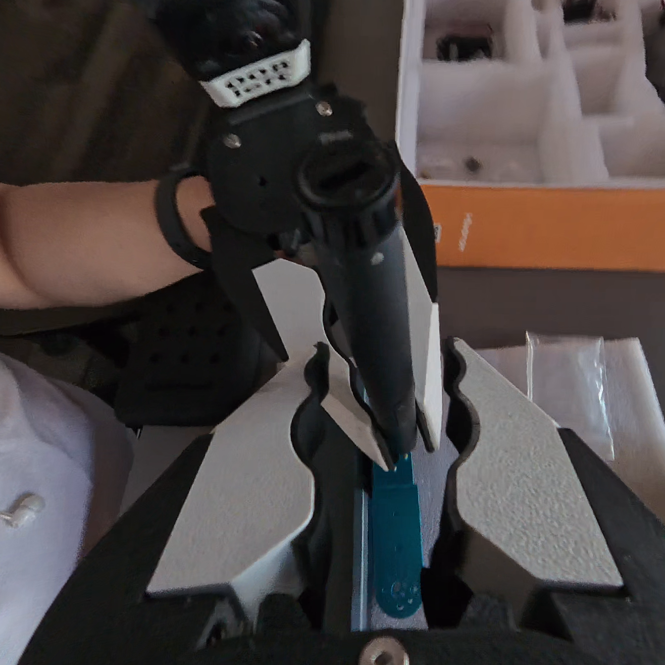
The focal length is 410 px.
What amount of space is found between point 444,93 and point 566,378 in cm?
26.2

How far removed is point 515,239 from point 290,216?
199 millimetres

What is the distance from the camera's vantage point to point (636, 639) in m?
0.045

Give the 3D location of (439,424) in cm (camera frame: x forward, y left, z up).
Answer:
(17.0, -4.9, -4.1)

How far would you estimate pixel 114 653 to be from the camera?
0.055 metres

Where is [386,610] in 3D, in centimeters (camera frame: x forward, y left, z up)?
(18.5, -2.8, -13.9)

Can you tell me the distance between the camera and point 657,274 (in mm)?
307

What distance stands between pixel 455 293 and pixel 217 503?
29.2 cm

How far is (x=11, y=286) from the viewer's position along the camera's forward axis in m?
0.351

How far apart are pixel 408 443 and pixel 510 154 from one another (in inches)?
13.08

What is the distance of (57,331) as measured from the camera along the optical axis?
1.678 feet

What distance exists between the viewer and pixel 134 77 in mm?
1839

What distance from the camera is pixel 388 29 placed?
0.511 metres

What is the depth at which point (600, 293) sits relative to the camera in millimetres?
308

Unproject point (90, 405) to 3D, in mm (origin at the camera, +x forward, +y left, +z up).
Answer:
(395, 209, -70)

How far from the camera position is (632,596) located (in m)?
0.050

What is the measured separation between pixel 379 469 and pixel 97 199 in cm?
27.1
